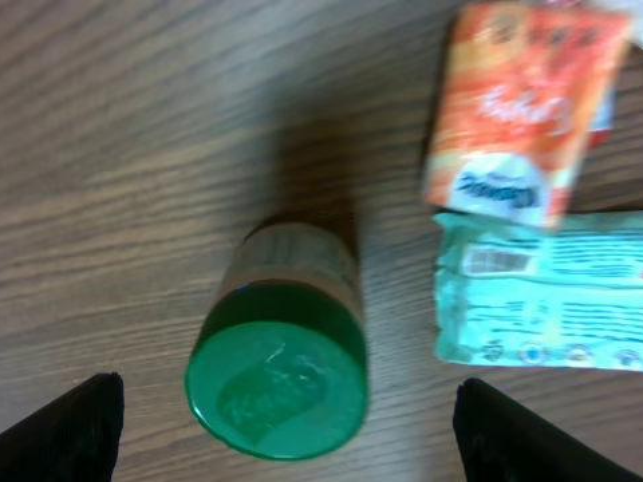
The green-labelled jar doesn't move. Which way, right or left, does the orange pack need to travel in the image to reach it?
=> left
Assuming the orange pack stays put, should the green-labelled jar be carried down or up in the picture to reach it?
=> up
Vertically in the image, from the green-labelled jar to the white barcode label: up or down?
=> up
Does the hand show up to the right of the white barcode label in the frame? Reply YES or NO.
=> NO
